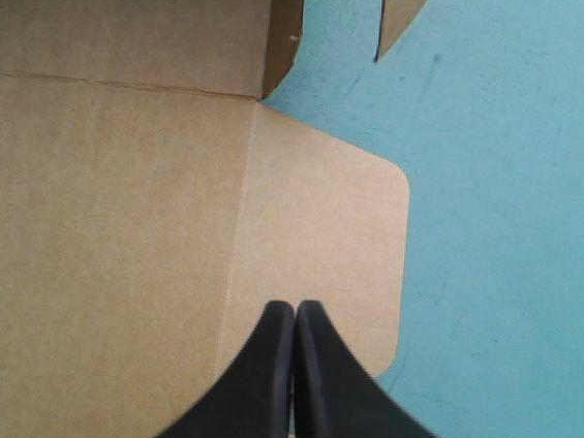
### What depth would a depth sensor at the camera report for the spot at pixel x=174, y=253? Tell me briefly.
About 33.4 centimeters from the camera.

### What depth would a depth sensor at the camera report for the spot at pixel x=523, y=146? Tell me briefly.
About 39.5 centimeters from the camera.

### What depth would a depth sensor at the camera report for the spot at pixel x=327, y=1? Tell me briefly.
About 44.0 centimeters from the camera.

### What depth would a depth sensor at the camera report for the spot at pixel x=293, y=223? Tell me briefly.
About 35.3 centimeters from the camera.

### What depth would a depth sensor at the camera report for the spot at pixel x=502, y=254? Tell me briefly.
About 35.9 centimeters from the camera.

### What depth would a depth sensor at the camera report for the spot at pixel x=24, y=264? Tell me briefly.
About 32.3 centimeters from the camera.

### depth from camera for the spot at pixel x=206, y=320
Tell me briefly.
It's 32.4 centimeters away.

